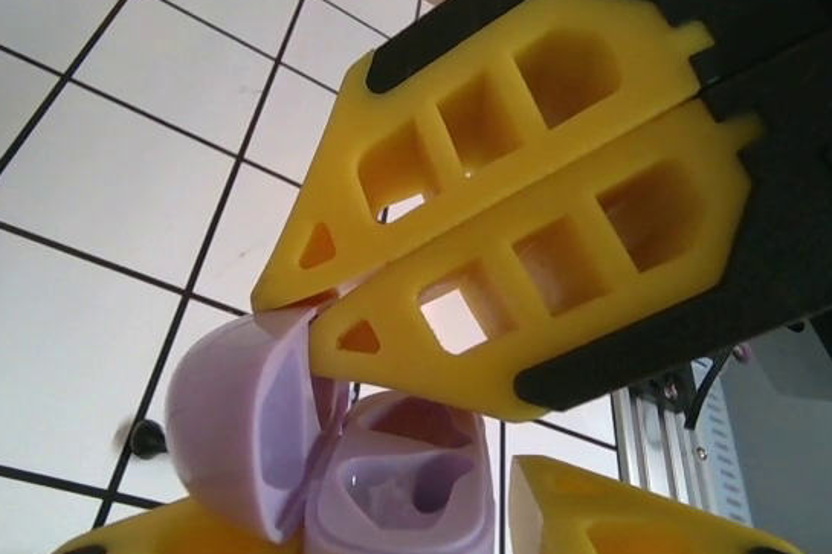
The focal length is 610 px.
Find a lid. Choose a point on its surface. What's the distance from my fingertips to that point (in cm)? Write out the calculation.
Where the fingertips would meet: at (427, 482), depth ≈ 9.4 cm
Lid: at (254, 423), depth ≈ 6.2 cm
Forward = object depth − fingertip depth = 6.2 − 9.4 = -3.2 cm
Right of the fingertips ≈ -1.8 cm
Down from the fingertips ≈ -1.8 cm
Total distance = √(forward² + right² + down²) = √((-3.2)² + (-1.8)² + (-1.8)²) = 4.1 cm
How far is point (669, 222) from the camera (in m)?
0.07
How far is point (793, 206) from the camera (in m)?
0.06
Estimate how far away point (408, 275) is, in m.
0.08
